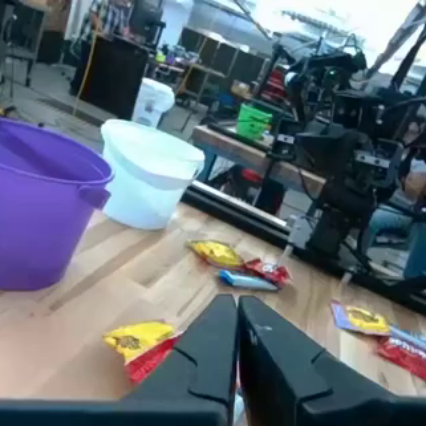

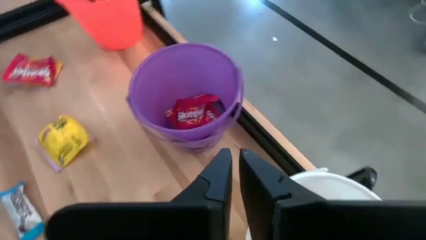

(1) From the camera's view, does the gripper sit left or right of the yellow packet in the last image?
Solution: right
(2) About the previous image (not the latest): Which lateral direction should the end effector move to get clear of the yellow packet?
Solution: right
